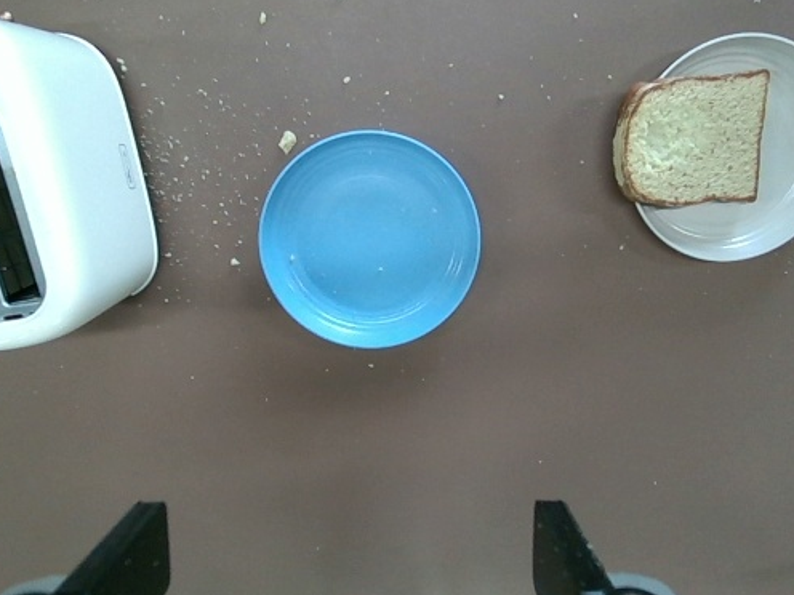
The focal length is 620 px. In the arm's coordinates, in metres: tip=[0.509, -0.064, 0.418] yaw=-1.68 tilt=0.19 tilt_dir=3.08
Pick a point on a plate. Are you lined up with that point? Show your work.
Plate: at (367, 221)
Where the gripper would land: (376, 223)
Gap right in the image ~ -0.008 m
Gap up in the image ~ 0.002 m
Image right, in the arm's axes = (cos(yaw), sin(yaw)) = (cos(-1.68), sin(-1.68)) = (-0.109, -0.994)
Image up, in the arm's axes = (-sin(yaw), cos(yaw)) = (0.994, -0.109)
Move = gap right * image right + gap up * image up = -0.008 * (-0.109, -0.994) + 0.002 * (0.994, -0.109) = (0.003, 0.008) m
Target = tip + move = (0.509, -0.064) + (0.003, 0.008) = (0.512, -0.056) m
Distance to move = sqrt(0.003**2 + 0.008**2) = 0.009 m
Lined up (within 0.02 m)? 0.009 < 0.02, so yes
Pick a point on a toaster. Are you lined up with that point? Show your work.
Toaster: at (15, 106)
Where the gripper would land: (376, 223)
Gap right in the image ~ -0.224 m
Gap up in the image ~ 0.109 m
Image right, in the arm's axes = (cos(yaw), sin(yaw)) = (cos(-1.68), sin(-1.68)) = (-0.109, -0.994)
Image up, in the arm's axes = (-sin(yaw), cos(yaw)) = (0.994, -0.109)
Move = gap right * image right + gap up * image up = -0.224 * (-0.109, -0.994) + 0.109 * (0.994, -0.109) = (0.133, 0.211) m
Target = tip + move = (0.509, -0.064) + (0.133, 0.211) = (0.642, 0.147) m
Distance to move = sqrt(0.133**2 + 0.211**2) = 0.249 m
Lined up (within 0.02 m)? 0.249 >= 0.02, so no
